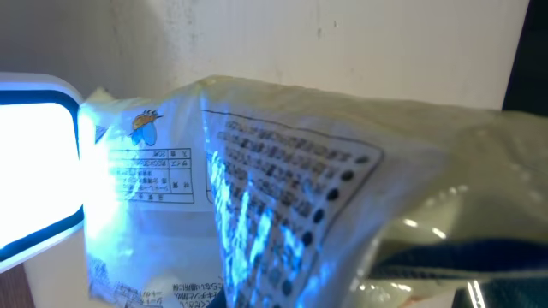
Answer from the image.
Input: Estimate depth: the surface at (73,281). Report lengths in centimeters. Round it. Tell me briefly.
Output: It's about 24 centimeters away.
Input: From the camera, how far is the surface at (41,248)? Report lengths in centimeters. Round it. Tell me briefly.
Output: The camera is 14 centimeters from the surface at (41,248).
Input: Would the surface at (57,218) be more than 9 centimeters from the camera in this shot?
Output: Yes
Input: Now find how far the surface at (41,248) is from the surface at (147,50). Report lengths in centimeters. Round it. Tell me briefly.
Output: Close to 14 centimeters.
